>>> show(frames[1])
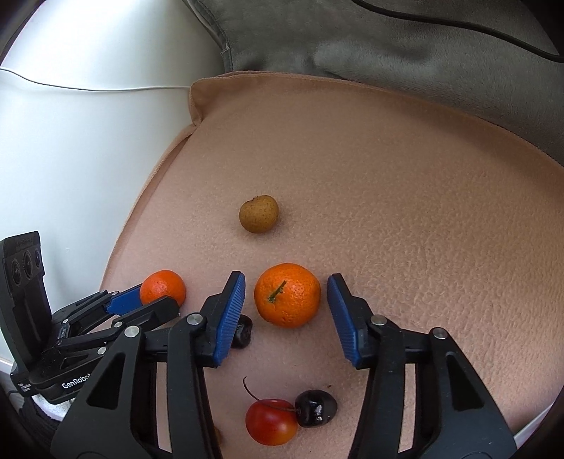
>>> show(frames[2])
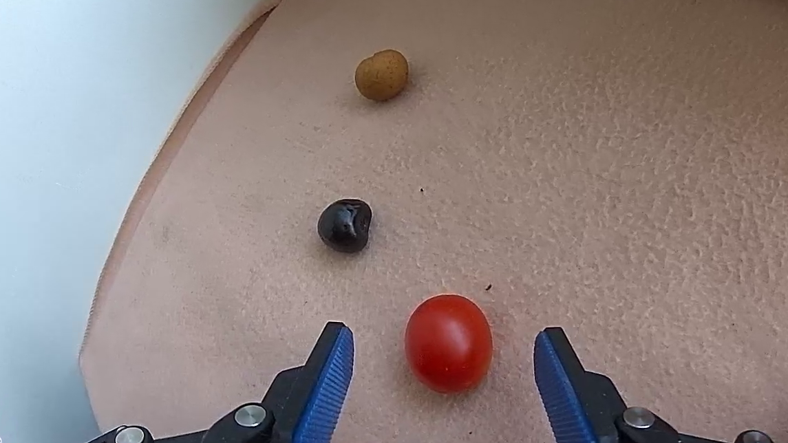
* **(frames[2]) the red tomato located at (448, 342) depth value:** 5.2in.
